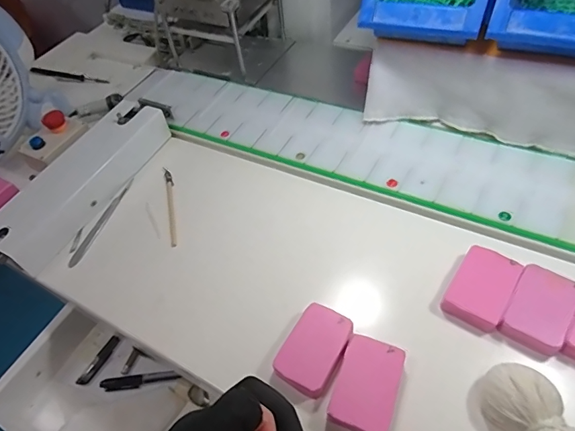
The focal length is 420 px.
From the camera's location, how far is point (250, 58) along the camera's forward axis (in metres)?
0.685

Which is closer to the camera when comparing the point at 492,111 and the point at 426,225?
the point at 426,225

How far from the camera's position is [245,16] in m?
0.595

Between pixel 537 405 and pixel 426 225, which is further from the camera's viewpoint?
pixel 426 225

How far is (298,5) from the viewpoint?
2.190ft

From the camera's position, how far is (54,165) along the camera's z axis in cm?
49.9

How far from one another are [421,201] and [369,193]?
0.056 m

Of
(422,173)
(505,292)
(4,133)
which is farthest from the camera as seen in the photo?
(4,133)

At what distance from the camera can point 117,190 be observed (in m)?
0.517

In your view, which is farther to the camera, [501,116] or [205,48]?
[205,48]

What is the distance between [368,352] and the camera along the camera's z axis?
348mm

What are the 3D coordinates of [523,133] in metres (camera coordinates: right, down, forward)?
(0.266, -0.092, 0.493)

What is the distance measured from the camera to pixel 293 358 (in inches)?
13.80

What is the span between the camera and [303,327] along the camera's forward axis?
36.8cm

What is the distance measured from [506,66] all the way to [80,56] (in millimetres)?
727

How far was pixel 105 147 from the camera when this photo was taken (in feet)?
1.672

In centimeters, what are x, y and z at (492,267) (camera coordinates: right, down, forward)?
(18.4, 4.7, 38.9)

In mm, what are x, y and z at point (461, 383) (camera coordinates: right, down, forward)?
(138, 135, 341)

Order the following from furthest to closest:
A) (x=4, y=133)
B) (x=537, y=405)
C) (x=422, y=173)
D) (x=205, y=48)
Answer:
(x=205, y=48)
(x=4, y=133)
(x=422, y=173)
(x=537, y=405)

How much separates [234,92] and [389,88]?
22.6 centimetres

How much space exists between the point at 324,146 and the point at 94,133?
0.980 feet

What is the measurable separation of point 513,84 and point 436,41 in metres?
0.093

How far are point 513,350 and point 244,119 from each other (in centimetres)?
40.9
